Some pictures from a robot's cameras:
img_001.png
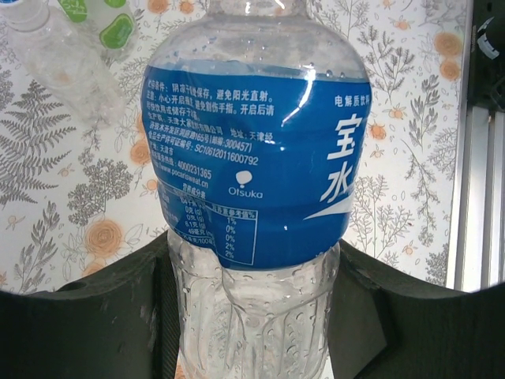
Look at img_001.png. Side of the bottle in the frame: left.
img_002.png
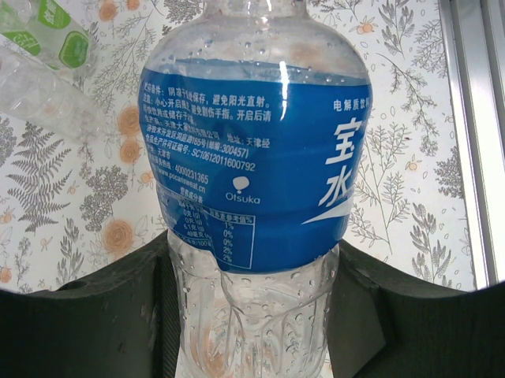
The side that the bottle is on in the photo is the left.
